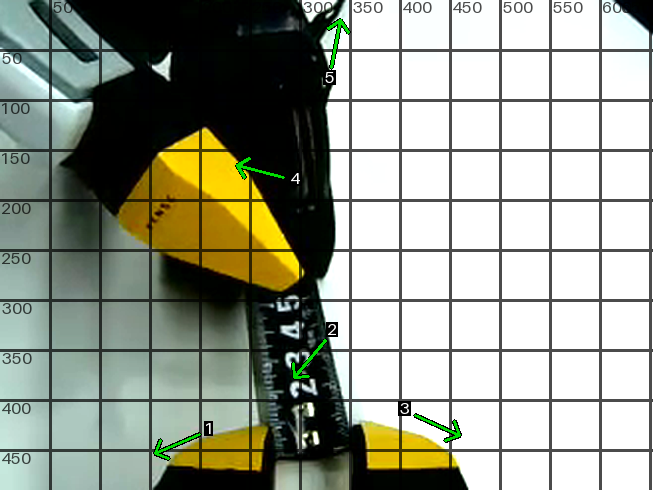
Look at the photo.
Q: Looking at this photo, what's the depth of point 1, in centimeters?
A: 12.5cm
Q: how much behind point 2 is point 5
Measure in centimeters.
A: 12.8cm
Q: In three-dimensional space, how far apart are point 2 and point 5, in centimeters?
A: 22.8cm
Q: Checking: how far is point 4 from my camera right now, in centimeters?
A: 11.4cm
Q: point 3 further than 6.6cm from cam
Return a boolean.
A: true
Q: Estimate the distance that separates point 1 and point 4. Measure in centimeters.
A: 10.2cm
